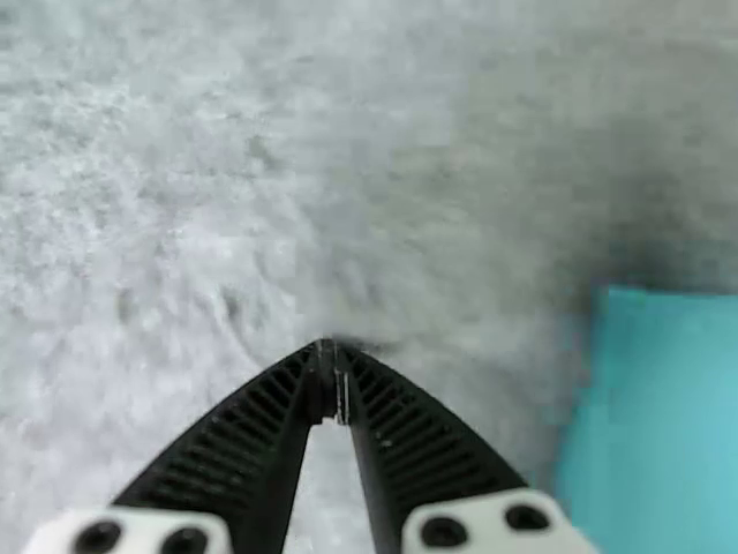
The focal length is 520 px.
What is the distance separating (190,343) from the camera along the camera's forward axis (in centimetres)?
12.6

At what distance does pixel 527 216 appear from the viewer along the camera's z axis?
0.364 feet

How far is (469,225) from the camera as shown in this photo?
0.112 m

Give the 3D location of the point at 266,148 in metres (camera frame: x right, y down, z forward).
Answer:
(-0.018, -0.024, 0.105)

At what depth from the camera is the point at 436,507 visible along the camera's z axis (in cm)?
7.7

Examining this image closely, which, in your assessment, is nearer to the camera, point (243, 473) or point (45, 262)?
point (243, 473)

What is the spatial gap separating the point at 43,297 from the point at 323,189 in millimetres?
69

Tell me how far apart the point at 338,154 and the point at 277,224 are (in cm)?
2.0

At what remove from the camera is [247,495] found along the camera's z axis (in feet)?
0.269

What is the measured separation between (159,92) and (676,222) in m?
0.108

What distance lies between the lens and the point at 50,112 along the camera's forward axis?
4.01 inches

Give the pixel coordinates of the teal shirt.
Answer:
(657, 428)

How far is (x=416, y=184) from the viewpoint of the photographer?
10.8 cm

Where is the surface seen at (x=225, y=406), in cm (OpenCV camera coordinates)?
(-2.5, 2.6, 10.1)

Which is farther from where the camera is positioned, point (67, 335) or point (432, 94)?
point (67, 335)

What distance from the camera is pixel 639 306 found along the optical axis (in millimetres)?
118

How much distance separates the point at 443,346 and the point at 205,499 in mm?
64
